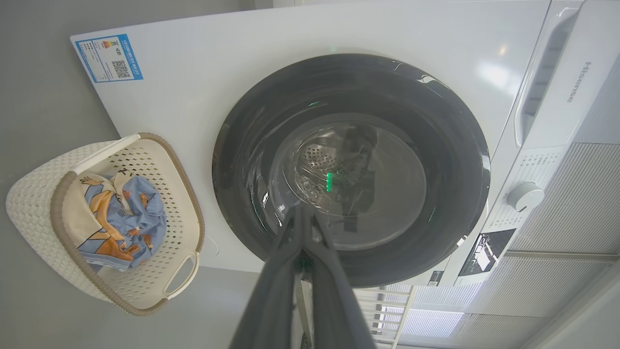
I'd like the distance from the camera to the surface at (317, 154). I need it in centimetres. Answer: That's 44.6 centimetres.
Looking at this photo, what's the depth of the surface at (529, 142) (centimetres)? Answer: About 34.0 centimetres.
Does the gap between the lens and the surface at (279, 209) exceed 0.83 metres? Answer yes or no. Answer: No
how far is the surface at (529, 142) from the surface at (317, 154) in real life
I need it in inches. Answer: I'd say 12.8 inches.
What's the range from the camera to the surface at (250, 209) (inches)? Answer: Estimated at 17.5 inches.
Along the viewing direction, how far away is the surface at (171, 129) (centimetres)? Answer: Around 40.7 centimetres.
